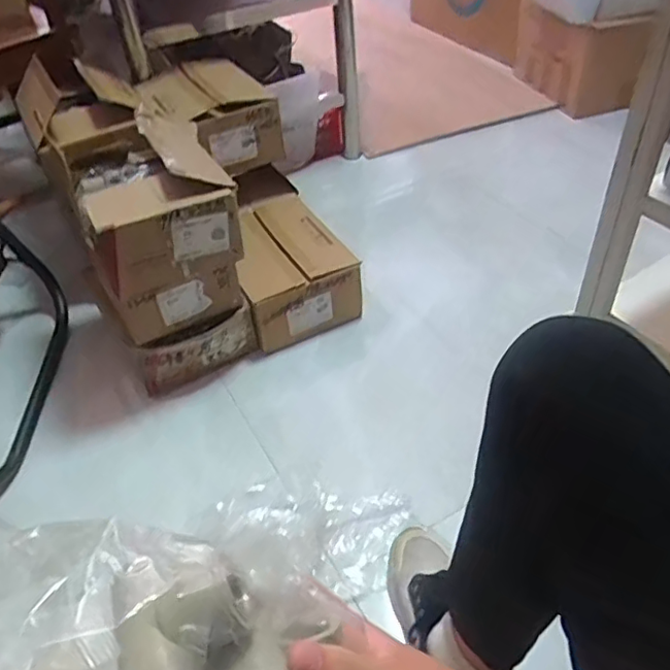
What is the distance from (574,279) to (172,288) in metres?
0.904

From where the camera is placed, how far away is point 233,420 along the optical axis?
108.0 centimetres

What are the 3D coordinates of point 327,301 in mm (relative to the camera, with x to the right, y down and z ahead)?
(-15, -65, 1168)

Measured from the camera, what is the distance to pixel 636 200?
2.969 feet

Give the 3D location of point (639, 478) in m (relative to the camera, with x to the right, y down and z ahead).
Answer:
(0.208, 0.098, 0.413)

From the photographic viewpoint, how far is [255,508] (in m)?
0.836

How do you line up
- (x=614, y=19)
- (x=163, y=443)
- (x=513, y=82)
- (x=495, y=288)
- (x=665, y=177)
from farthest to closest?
(x=513, y=82) → (x=614, y=19) → (x=495, y=288) → (x=163, y=443) → (x=665, y=177)

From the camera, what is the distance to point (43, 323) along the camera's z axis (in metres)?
1.300

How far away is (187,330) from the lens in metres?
1.055

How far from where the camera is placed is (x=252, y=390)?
1097 millimetres

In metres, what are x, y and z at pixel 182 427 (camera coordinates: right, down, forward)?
(-0.273, 0.166, 1.085)

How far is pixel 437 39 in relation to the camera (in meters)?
2.512

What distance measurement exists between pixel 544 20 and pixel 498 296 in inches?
44.87

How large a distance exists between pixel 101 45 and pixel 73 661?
1.679m

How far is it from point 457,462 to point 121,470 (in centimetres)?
56.8

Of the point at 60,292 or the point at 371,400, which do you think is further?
the point at 60,292

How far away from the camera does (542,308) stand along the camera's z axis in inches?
58.09

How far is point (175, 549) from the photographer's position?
26.9cm

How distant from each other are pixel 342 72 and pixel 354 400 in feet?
3.368

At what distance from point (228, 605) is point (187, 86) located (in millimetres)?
1225

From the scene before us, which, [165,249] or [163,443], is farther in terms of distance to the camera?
[163,443]

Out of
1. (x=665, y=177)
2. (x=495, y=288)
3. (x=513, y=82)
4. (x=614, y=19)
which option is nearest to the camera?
(x=665, y=177)

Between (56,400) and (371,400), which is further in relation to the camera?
(56,400)
